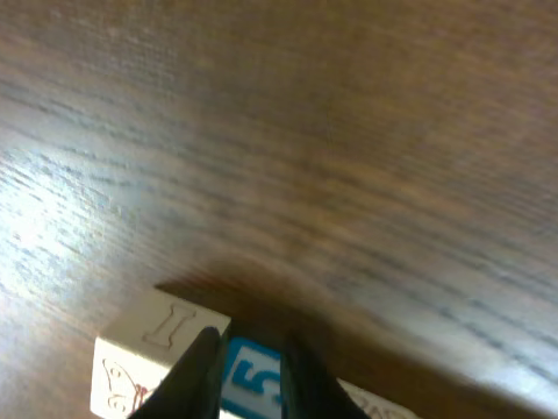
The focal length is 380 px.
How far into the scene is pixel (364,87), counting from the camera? It's 3.7 in away.
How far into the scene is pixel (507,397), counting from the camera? It's 4.3 in away.
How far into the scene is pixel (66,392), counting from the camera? It's 5.9 in away.
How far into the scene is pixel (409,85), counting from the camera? It's 3.7 in away.
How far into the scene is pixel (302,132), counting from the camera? It's 4.0 in away.
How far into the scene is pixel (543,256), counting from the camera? It's 3.8 in away.
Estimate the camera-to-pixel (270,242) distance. Pixel (270,242) sits about 4.4 in away.
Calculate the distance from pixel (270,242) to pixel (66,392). It comes to 4.6 in.
